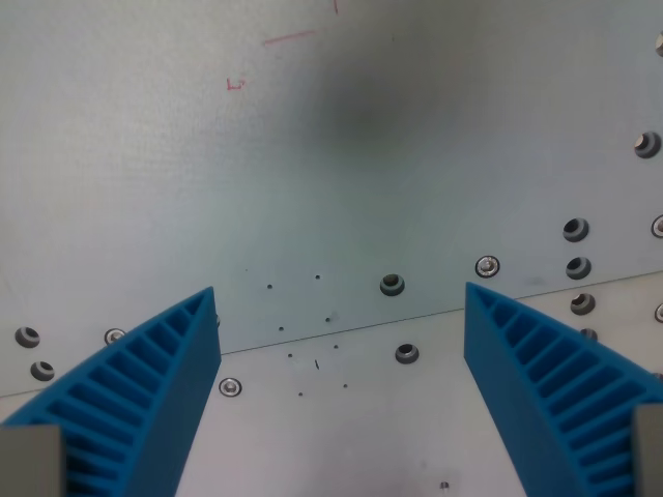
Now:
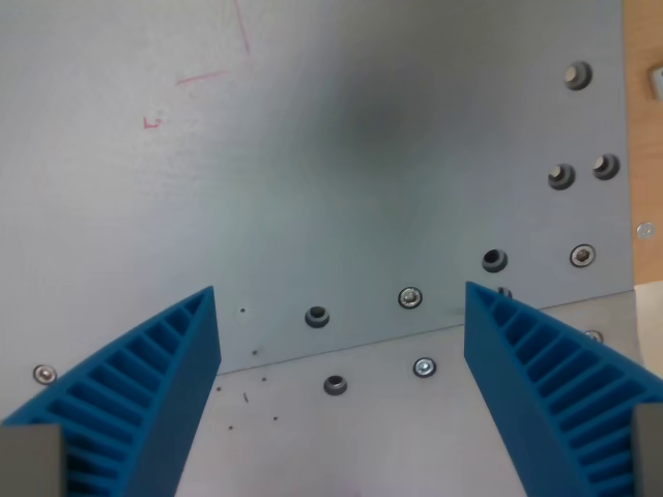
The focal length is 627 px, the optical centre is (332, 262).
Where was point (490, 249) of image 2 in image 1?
[570, 219]
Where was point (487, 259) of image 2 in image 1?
[567, 229]
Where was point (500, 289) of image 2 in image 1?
[577, 260]
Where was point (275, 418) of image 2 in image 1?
[344, 386]
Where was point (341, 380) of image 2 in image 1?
[412, 349]
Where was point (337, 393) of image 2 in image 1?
[408, 362]
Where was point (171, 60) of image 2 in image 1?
[263, 20]
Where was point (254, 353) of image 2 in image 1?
[327, 320]
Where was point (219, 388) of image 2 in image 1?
[290, 355]
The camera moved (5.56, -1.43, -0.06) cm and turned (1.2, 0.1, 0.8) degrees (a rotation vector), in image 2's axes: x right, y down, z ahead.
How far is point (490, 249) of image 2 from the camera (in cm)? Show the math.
Match in image 1: (570, 219)
Lens distortion: small
Without the rotation = (570, 219) rotated by (-1.2, -0.1, -0.8) degrees = (568, 229)
Parallax in x = 568 - 490 = 78 px
Pixels from centre = 568 - 332 = 236 px
Depth = (focal length · move right - pixels from centre · move ahead) / parallax = (627 · 5.56 - 236 · (-0.06)) / 78 = (3486.12 - (-14.16)) / 78 = 3500.28 / 78 = 44.9 cm
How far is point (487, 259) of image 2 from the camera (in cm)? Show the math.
Match in image 1: (567, 229)
Lens distortion: small
Without the rotation = (567, 229) rotated by (-1.2, -0.1, -0.8) degrees = (565, 239)
Parallax in x = 565 - 487 = 78 px
Pixels from centre = 565 - 332 = 233 px
Depth = (focal length · move right - pixels from centre · move ahead) / parallax = (627 · 5.56 - 233 · (-0.06)) / 78 = (3486.12 - (-13.98)) / 78 = 3500.1 / 78 = 44.9 cm
